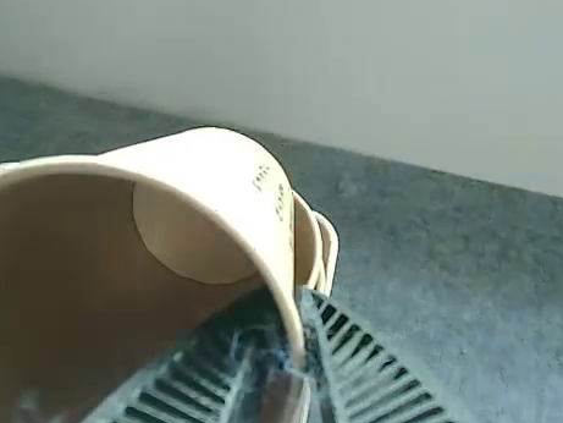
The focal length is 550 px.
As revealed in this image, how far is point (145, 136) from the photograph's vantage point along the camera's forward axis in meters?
0.476

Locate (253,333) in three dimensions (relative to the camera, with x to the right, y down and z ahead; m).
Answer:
(-0.006, 0.025, 0.113)

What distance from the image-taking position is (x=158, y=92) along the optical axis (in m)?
0.483

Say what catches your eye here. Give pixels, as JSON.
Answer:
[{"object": "cup wall", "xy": [106, 267]}]

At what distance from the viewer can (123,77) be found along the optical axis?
0.481 metres

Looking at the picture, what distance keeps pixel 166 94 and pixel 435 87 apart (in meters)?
0.229

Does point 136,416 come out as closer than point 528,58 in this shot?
Yes

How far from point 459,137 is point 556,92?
79 mm

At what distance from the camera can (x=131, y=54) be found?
0.459 m

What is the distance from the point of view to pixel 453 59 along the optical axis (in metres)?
0.376

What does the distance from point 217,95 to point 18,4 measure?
17.0 cm

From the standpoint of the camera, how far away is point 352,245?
0.407 meters

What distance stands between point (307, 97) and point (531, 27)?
174 mm

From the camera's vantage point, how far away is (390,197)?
17.17 inches

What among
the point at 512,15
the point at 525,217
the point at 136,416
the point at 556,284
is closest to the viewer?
the point at 136,416

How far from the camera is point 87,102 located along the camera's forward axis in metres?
0.501

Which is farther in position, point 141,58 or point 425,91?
point 141,58

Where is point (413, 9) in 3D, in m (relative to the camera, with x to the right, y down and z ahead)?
(0.087, -0.134, 0.357)
